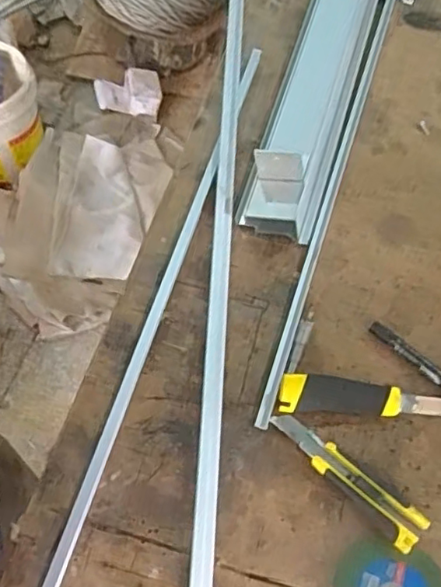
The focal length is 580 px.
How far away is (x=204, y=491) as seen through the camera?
52.9 centimetres

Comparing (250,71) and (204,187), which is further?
(250,71)

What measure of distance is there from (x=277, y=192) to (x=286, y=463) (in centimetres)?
32.5

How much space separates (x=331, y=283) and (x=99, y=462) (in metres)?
0.33

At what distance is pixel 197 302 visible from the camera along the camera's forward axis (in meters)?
0.65

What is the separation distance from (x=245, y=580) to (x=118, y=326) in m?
0.29

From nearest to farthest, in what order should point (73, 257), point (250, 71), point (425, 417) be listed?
point (425, 417) < point (250, 71) < point (73, 257)

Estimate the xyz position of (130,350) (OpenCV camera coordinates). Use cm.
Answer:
(-9.5, 6.3, 61.0)

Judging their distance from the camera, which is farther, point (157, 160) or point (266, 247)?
point (157, 160)

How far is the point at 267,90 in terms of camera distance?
0.86 metres

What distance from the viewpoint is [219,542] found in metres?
0.51

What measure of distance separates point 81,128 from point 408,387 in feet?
5.27

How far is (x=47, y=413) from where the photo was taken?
1.48 m

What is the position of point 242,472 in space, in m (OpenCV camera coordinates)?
(0.021, 0.175, 0.545)

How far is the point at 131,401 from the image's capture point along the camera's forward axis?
58.0 centimetres

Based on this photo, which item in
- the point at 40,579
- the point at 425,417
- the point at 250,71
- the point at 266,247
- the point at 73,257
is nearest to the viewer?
the point at 40,579

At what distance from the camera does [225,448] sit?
1.827ft

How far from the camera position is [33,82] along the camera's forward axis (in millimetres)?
1724

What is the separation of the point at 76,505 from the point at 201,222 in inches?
14.16

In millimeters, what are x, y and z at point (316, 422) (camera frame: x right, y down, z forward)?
(97, 133, 579)

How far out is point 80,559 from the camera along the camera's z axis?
487mm

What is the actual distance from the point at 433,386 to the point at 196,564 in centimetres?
30.6

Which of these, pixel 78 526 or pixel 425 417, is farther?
pixel 425 417
